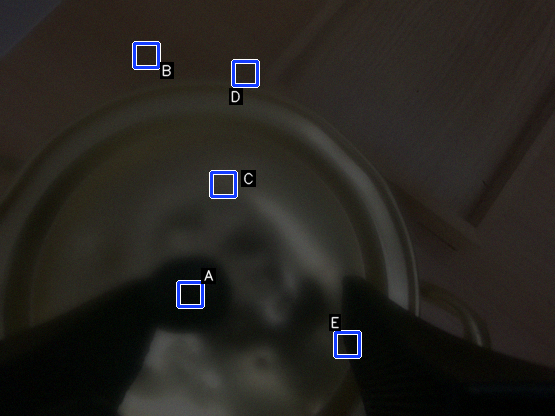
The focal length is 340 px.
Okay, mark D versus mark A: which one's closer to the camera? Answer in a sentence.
The nearer one is mark A.
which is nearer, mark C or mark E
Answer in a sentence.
Mark E is closest.
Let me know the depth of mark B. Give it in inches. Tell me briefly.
About 8.7 inches.
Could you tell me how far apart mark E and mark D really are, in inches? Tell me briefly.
Around 7.1 inches, point to point.
